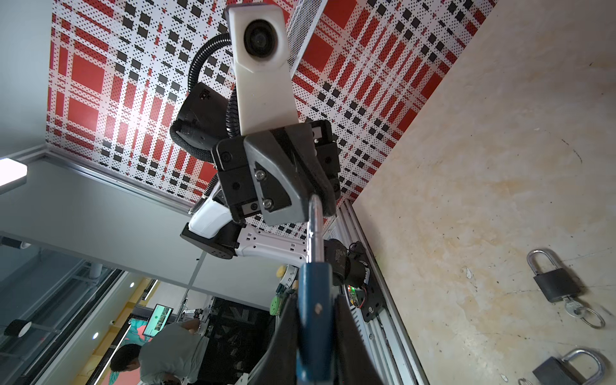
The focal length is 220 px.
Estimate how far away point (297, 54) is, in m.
0.577
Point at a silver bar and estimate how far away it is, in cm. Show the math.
Location: (315, 207)
Opposite edges: (315, 194), (315, 261)
Size in pixels = 261 − 194 = 67 px
Real size ≈ 3.2 cm
Distance from the camera = focal length × real size / size in pixels = 220 × 3.2 / 67 = 10.5 cm
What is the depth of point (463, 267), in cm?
36.9
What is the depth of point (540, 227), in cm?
30.1
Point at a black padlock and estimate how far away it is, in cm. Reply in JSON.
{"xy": [557, 285], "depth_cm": 25.8}
